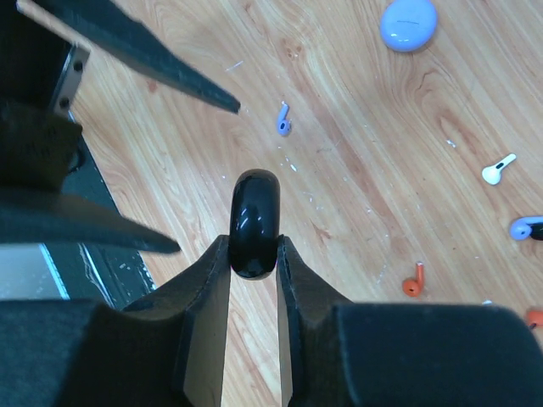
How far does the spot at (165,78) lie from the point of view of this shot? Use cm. I'd say 13.6 cm.
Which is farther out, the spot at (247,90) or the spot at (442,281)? The spot at (247,90).
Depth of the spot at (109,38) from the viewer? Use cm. 12.3 cm or so.
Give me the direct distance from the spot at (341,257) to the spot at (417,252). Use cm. ~7.3 cm
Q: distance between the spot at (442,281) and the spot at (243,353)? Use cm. Best guess: 22.0 cm.
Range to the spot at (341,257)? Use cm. Estimated at 33.5 cm.
